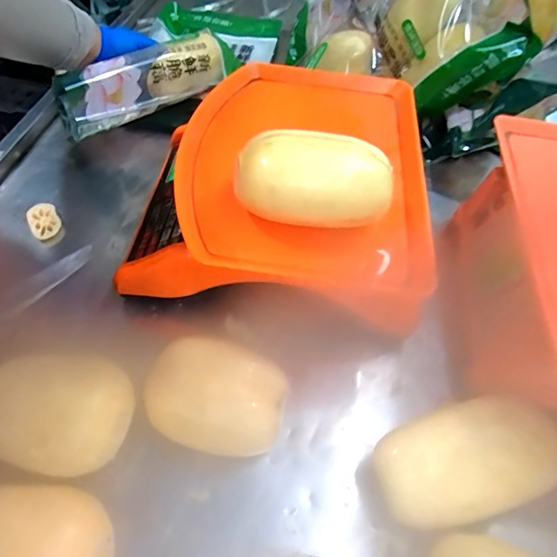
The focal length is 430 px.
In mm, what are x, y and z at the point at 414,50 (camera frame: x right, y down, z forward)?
(173, -290, 544)

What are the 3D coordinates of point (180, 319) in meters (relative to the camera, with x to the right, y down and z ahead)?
(-0.102, 0.042, 0.443)

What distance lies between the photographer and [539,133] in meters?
0.443

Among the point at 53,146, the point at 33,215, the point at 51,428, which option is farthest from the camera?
the point at 53,146

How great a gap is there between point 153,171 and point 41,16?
217mm

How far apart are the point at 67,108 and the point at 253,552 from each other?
484 mm

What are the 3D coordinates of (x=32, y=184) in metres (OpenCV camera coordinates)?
(-0.300, -0.114, 0.505)

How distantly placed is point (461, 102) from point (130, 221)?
0.463 metres

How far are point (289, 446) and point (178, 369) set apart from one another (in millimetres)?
114

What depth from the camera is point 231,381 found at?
1.093 ft

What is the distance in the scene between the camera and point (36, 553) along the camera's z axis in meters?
0.267

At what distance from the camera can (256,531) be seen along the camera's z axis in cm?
33.5

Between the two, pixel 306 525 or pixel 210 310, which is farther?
pixel 210 310

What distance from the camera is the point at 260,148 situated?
0.315m

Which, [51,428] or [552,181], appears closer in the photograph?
[51,428]

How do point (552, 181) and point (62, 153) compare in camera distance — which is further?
point (62, 153)

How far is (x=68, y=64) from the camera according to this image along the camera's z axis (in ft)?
1.623

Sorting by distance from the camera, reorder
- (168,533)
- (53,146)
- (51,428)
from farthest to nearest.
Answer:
(53,146)
(168,533)
(51,428)

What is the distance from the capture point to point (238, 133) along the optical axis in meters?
0.425

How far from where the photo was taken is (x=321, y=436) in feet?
1.225

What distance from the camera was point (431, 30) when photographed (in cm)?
53.0

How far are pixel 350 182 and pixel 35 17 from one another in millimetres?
394

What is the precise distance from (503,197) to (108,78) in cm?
45.1
